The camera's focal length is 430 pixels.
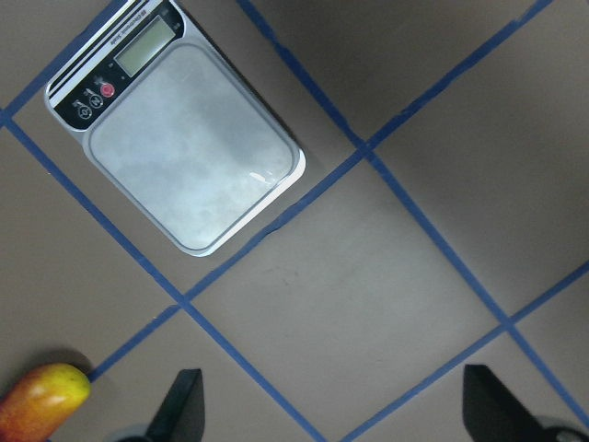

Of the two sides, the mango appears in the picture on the left.
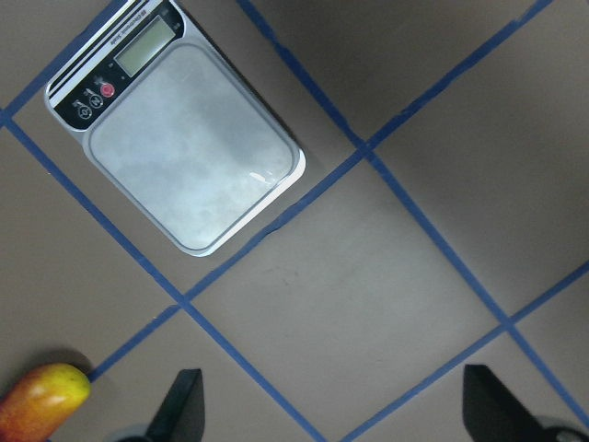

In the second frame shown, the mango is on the left.
